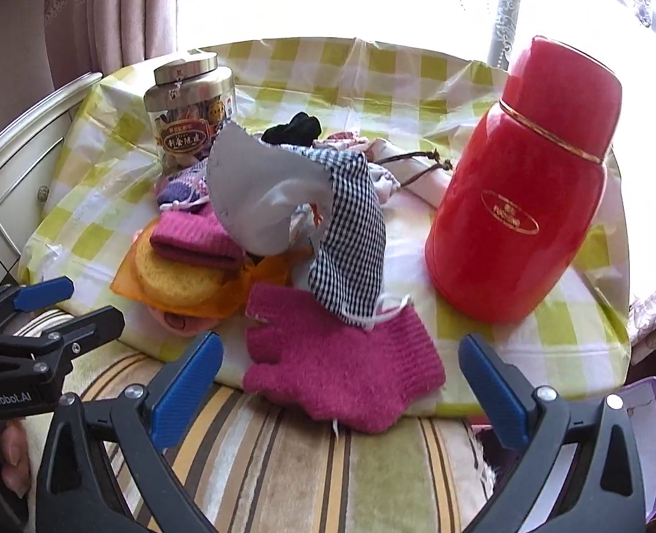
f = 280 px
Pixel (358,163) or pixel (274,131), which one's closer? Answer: pixel (358,163)
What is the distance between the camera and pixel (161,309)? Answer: about 185 mm
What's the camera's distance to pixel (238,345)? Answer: about 214 mm
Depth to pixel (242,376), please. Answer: about 198 mm
